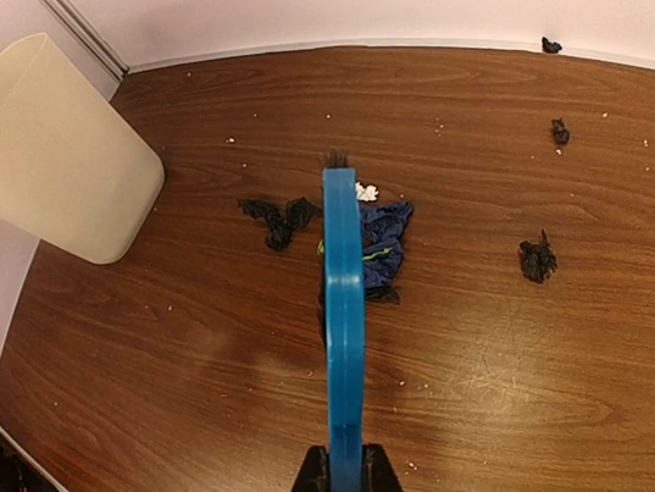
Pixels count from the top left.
- is the point at (16, 263) nearer to camera compared to the point at (583, 249)
Write 1 for yes and 0 for no.
= 0
- depth of the point at (477, 353)
Use inches. Digits only.
= 13.6
- What's the straight distance from the point at (477, 353) over to the point at (583, 249) (inches)? Digits only.
= 5.7
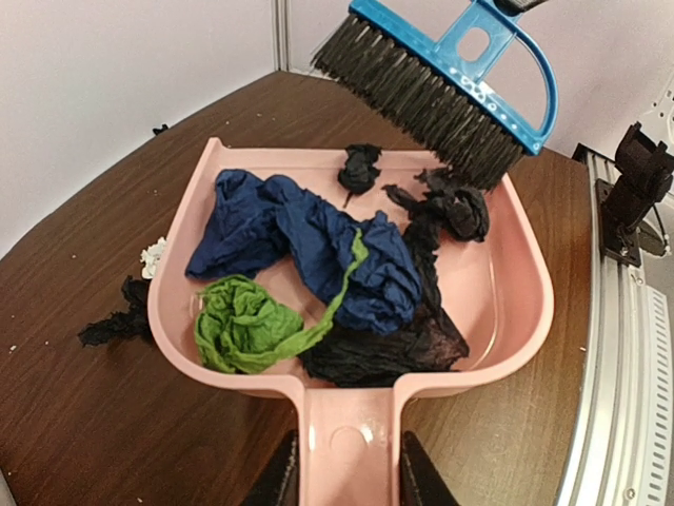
- is the point at (218, 116) nearer to camera compared to the point at (373, 287)
Write 1 for yes and 0 for no.
= 0
- depth of the point at (177, 432)
Use inches. Digits only.
= 9.5
- What's the straight distance from the point at (139, 203) over to the point at (373, 287) (inches)? Digits only.
= 16.9
